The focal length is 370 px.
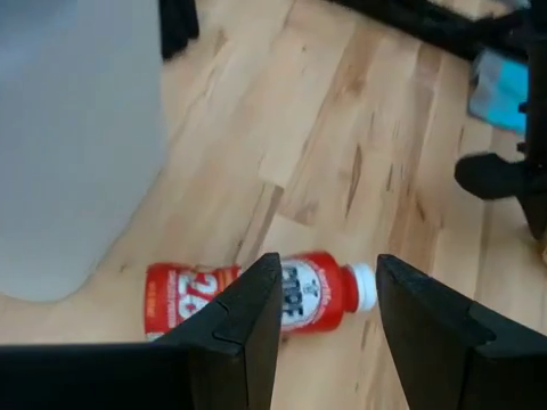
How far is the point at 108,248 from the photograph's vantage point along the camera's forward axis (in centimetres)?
32.4

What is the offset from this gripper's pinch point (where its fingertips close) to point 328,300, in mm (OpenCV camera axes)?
(26, 55, 179)

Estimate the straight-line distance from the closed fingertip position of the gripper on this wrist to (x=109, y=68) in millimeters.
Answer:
175

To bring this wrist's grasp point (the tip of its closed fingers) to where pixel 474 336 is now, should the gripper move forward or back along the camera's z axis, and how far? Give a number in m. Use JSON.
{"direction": "back", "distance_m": 0.050}

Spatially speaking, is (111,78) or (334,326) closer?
(111,78)

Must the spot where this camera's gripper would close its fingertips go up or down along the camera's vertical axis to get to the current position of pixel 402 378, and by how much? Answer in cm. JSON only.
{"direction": "down", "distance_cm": 2.1}

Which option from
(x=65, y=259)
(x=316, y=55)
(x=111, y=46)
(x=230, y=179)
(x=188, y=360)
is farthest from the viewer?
(x=316, y=55)

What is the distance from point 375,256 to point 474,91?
0.294 meters

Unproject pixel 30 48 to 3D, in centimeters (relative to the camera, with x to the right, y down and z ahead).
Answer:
(-8.5, -5.5, 13.5)

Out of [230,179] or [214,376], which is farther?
[230,179]

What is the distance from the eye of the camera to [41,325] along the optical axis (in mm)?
306

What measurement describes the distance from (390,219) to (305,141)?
129 millimetres

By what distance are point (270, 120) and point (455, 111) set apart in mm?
255

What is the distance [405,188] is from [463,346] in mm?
380

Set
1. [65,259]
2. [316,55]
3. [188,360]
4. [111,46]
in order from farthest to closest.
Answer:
[316,55] → [65,259] → [111,46] → [188,360]

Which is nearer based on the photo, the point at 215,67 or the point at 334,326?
the point at 334,326

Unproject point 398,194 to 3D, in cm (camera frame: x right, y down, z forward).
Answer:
(14.2, -1.2, 41.1)

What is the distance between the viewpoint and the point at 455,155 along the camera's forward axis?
0.448 metres

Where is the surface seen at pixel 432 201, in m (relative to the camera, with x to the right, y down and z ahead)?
(0.183, -0.005, 0.414)

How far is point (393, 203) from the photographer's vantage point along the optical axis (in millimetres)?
405

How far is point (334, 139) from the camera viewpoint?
430mm

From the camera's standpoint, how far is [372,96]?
0.468 m

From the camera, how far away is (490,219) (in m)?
0.415

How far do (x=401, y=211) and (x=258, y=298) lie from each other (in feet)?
1.175

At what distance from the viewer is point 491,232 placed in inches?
16.05

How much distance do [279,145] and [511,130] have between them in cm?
32.6

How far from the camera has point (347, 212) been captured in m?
0.391
